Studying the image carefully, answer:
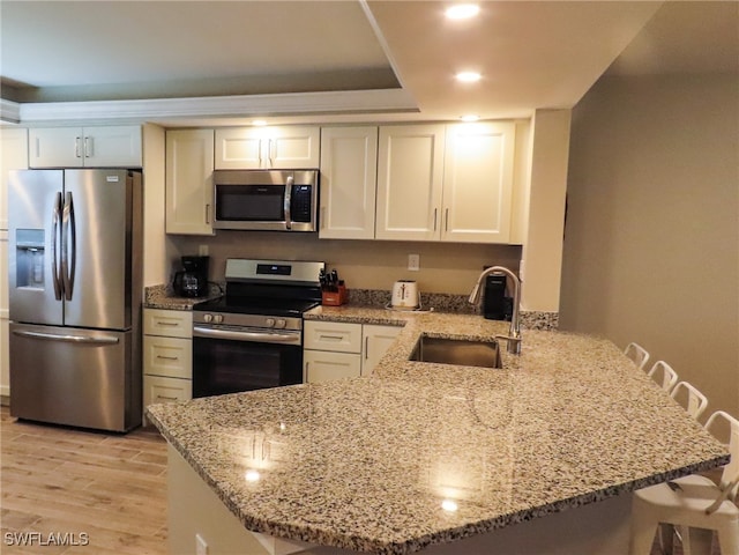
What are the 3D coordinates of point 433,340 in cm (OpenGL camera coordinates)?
(34, -34, -271)

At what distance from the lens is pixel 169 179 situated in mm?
3674

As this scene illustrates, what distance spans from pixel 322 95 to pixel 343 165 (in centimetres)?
48

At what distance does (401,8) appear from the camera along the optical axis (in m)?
1.53

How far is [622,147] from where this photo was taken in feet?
10.9

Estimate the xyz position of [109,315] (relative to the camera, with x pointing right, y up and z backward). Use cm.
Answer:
(-176, -25, -341)

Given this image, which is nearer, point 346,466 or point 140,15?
point 346,466

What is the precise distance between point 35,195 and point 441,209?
2784mm

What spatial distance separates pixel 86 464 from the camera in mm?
3047

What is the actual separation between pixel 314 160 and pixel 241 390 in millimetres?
1606

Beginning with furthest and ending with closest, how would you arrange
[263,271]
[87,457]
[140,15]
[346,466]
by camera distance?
[263,271] → [87,457] → [140,15] → [346,466]

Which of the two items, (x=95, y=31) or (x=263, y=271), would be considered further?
(x=263, y=271)

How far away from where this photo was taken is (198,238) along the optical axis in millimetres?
3979

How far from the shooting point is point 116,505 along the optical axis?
2.60 metres

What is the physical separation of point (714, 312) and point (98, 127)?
169 inches

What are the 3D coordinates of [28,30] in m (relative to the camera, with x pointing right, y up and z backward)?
(-1.76, 1.27, -2.61)

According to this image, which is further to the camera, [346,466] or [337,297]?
[337,297]

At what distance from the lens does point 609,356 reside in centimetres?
229

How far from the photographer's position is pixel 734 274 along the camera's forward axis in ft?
10.5

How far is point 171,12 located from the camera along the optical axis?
7.65 feet

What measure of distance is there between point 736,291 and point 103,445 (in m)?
4.20

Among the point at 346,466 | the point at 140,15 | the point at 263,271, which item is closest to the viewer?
the point at 346,466

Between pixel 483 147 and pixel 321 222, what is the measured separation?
1173 mm
